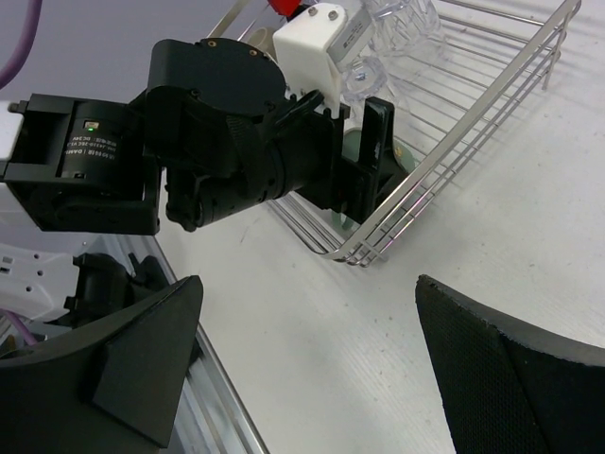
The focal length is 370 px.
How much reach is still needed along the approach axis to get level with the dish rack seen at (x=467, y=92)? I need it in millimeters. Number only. 294
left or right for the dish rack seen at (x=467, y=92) right
